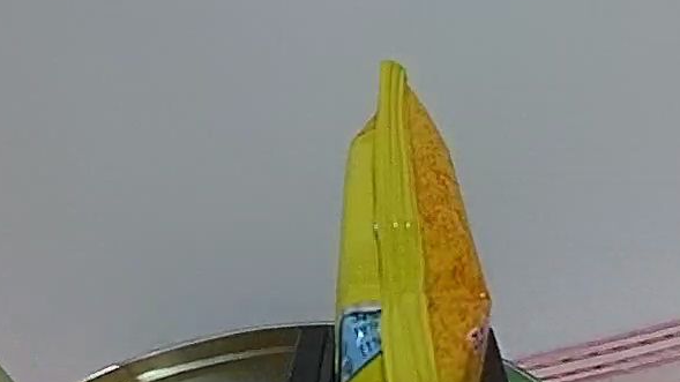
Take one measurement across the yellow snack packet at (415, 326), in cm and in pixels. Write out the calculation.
Real span ≈ 2.1 cm
Edge pixels: (337, 326), (487, 327)
Span in the image = √((487 - 337)² + (327 - 326)²) = 150 px
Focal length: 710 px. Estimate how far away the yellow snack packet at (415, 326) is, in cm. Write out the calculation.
Depth = focal length × real span / span in the image = 710 × 2.1 / 150 = 9.9 cm
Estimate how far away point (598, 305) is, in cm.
41.3
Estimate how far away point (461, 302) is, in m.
0.098
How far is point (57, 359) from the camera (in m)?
0.440
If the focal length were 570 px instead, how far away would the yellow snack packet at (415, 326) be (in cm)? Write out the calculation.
Depth = focal length × real span / span in the image = 570 × 2.1 / 150 = 8.0 cm
